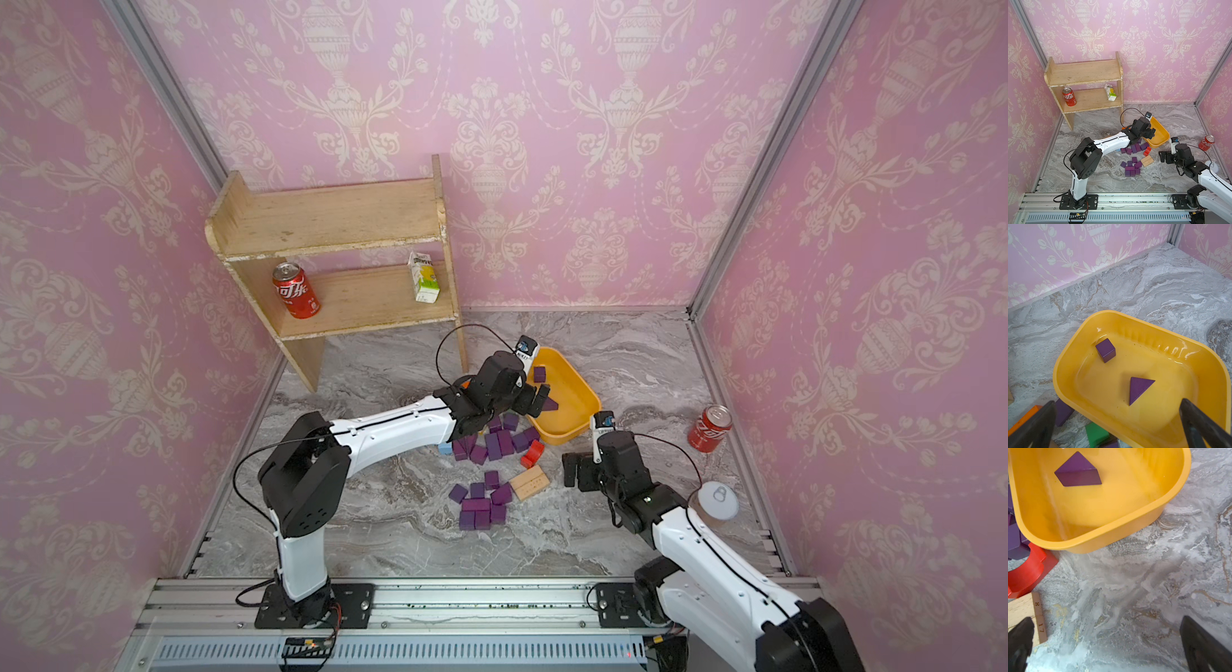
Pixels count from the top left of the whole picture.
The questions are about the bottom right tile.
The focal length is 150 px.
1. Are the gripper fingertips closer than 0.1 m to the red arch @ (x=1027, y=571)?
(A) No
(B) Yes
A
